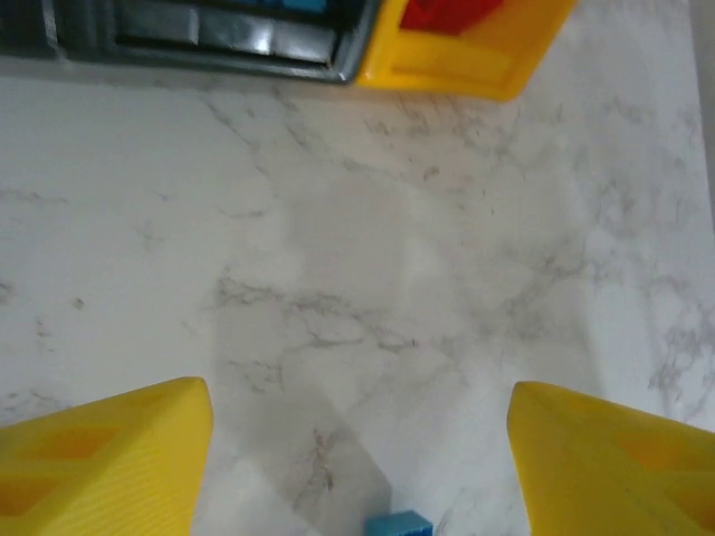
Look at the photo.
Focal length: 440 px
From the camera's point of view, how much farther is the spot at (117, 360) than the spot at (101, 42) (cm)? 3.1
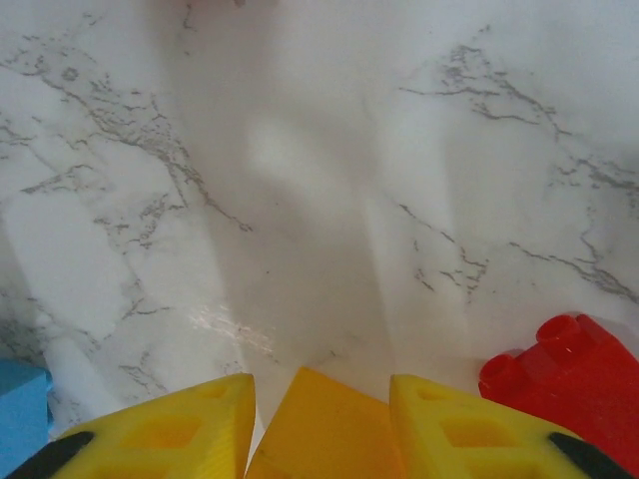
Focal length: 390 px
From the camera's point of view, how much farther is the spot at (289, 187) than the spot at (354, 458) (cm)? 2.8
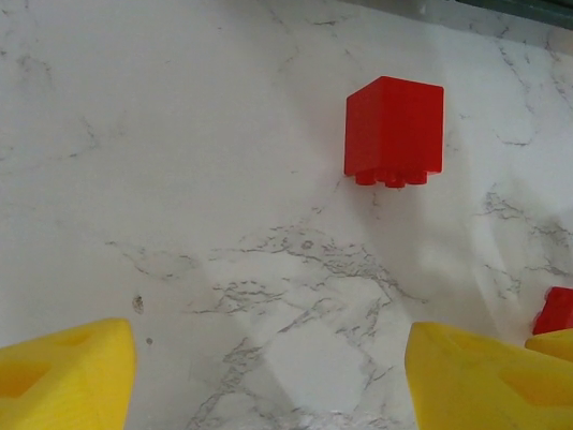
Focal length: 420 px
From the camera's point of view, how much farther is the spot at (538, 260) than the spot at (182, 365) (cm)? 6.9
